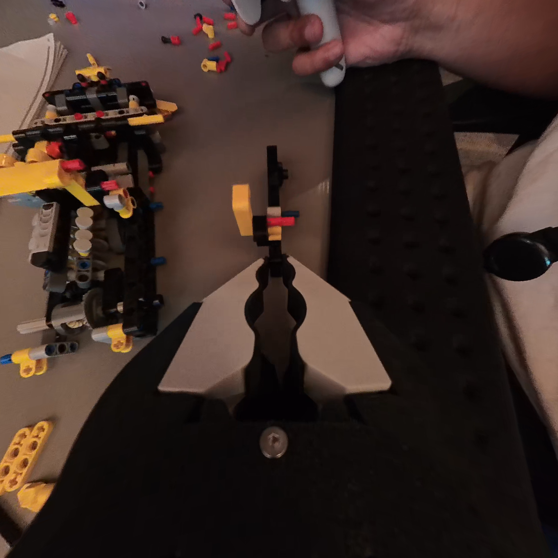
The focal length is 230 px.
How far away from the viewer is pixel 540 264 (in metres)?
0.139

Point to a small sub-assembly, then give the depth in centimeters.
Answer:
(273, 211), 13.6 centimeters

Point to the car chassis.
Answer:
(99, 211)

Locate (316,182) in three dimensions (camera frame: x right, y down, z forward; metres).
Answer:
(0.032, -0.082, 0.200)

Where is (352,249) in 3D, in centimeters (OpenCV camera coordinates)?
(4.8, -1.9, 15.4)

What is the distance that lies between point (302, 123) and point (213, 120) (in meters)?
0.086

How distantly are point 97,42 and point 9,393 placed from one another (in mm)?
365

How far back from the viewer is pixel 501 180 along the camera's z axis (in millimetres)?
200

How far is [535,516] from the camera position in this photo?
105mm

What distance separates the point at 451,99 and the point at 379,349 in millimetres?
357

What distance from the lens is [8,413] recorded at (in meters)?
0.135

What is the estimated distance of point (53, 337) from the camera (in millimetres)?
141

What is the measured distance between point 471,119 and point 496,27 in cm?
8.0

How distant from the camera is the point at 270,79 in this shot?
0.817 feet

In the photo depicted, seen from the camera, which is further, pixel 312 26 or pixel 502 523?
pixel 312 26

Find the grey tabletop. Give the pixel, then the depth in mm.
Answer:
(211,135), 218 mm

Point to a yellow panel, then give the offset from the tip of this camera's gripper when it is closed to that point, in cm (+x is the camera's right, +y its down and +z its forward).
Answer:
[241,208], offset (-1.8, -2.0, -3.9)

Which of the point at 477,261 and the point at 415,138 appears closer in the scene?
the point at 477,261

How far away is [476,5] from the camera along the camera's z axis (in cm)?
20.0

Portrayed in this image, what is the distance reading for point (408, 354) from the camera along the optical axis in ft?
0.241

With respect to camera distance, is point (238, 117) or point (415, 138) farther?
point (238, 117)
